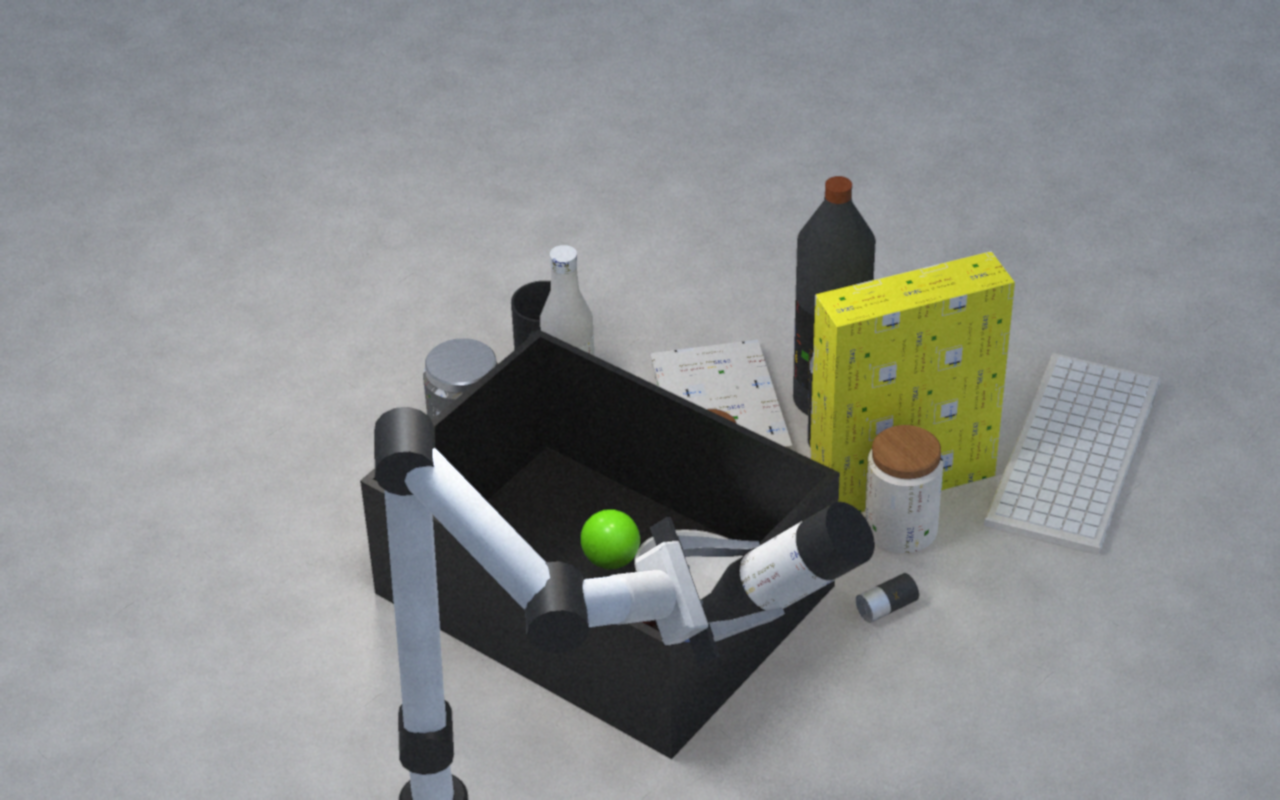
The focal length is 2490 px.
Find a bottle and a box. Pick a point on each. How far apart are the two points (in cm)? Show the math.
Bottle: pixel (792, 564), depth ≈ 222.7 cm
Box: pixel (913, 368), depth ≈ 266.4 cm
Difference in the image plane ≈ 23.9 cm
Depth difference = 266.4 - 222.7 = 43.7 cm
Total distance = √(difference in the image plane² + depth difference²) = √(23.9² + 43.7²) = 49.8 cm
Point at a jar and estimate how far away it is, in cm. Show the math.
Location: (904, 488)
Edge pixels: (900, 552), (907, 425)
Apparent size = √((907 - 900)² + (552 - 425)²) = 127 px
Physical size ≈ 14.1 cm
Depth = focal length × physical size / apparent size = 2490 × 14.1 / 127 = 276.4 cm
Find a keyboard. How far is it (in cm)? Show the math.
Location: (1073, 453)
Edge pixels: (1020, 433), (1128, 471)
Apparent size = √((1128 - 1020)² + (471 - 433)²) = 114 px
Physical size ≈ 12.9 cm
Depth = focal length × physical size / apparent size = 2490 × 12.9 / 114 = 281.8 cm
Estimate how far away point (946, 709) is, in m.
2.565
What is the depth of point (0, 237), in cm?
319.2
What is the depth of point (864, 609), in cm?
264.7
